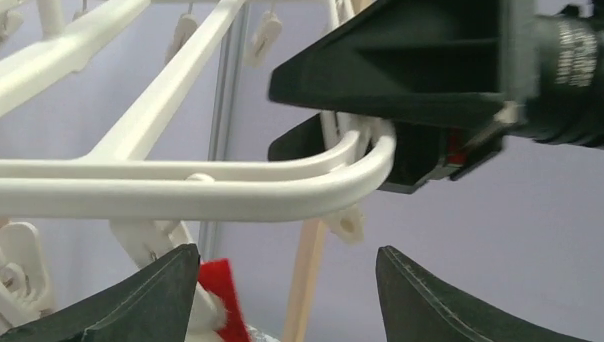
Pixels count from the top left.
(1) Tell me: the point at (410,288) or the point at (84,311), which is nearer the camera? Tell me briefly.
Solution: Looks like the point at (84,311).
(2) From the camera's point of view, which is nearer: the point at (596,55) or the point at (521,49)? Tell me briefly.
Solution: Should be the point at (521,49).
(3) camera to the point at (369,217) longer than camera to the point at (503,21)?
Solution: yes
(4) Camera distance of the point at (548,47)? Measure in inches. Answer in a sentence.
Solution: I'd estimate 7.4 inches.
